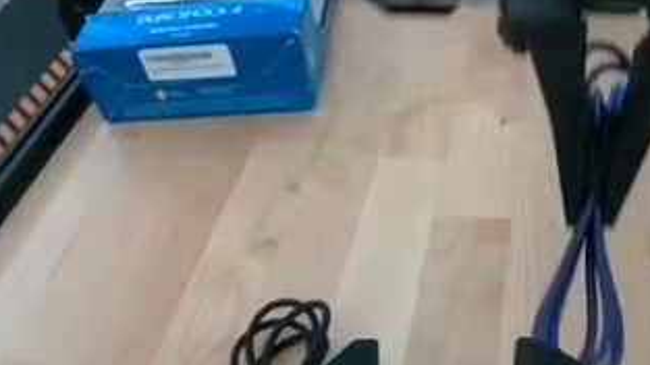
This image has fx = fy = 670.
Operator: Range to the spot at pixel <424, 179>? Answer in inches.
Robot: Approx. 17.7 inches.
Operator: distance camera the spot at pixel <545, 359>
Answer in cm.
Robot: Approx. 9.1 centimeters.
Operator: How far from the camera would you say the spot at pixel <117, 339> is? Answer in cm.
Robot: Approx. 40.1 centimeters.
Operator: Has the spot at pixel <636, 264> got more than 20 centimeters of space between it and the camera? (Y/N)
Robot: Y.
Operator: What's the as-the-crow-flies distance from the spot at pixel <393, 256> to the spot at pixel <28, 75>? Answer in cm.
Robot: Approx. 222.8 centimeters.
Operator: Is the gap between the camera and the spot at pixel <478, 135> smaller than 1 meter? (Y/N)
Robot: Y.
